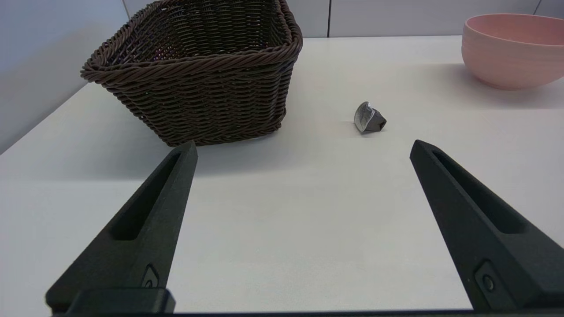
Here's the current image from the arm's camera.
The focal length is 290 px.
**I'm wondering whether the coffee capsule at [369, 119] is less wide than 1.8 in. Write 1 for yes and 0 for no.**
1

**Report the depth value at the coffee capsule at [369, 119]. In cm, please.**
~31.2 cm

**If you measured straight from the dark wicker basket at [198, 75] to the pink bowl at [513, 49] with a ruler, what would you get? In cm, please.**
~36.6 cm

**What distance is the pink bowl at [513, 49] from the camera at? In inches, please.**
~13.3 in

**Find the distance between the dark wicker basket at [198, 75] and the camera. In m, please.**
~0.237 m

